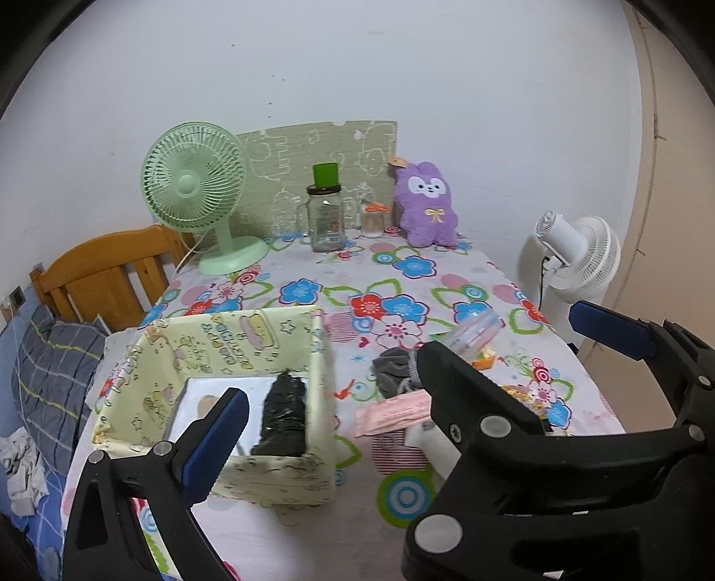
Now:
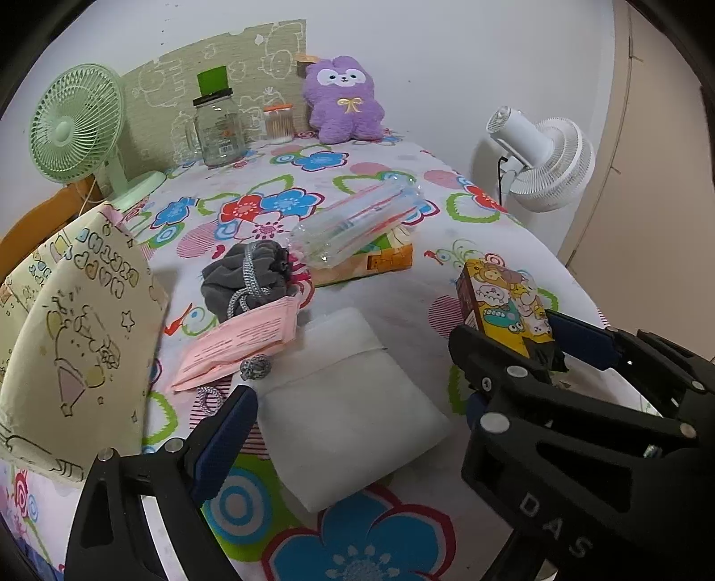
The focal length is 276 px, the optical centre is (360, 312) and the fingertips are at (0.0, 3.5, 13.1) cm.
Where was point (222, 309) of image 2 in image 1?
[393, 388]
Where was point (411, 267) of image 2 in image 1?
[491, 368]
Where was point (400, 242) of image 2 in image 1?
[488, 354]
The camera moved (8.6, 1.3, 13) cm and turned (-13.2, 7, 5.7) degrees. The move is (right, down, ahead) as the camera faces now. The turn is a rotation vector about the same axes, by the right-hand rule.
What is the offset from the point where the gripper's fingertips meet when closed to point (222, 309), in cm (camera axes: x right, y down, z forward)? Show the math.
Match in image 1: (393, 388)
Lens distortion: too large to triangulate
Estimated depth: about 15.0 cm
Right of the camera: about -8.2 cm
Down from the camera: about -0.2 cm
Offset = (right, down, depth) - fingertips = (-8.2, -0.2, 15.0) - (0.0, 3.5, 13.1) = (-8.2, -3.7, 1.9) cm
If I closed now, would that point be between the fingertips? no
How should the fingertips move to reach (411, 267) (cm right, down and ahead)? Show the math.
Match in image 1: (491, 368)
Lens distortion: too large to triangulate
Estimated depth: about 19.6 cm
Right of the camera = (x - centre x) * depth / focal length = (411 - 360) * 19.6 / 276 = 3.6 cm
Down from the camera = (y - centre y) * depth / focal length = (267 - 312) * 19.6 / 276 = -3.2 cm
Offset = (right, down, depth) - fingertips = (3.6, -3.2, 19.6) - (0.0, 3.5, 13.1) = (3.6, -6.7, 6.5) cm
If I closed now, would that point be between the fingertips? no
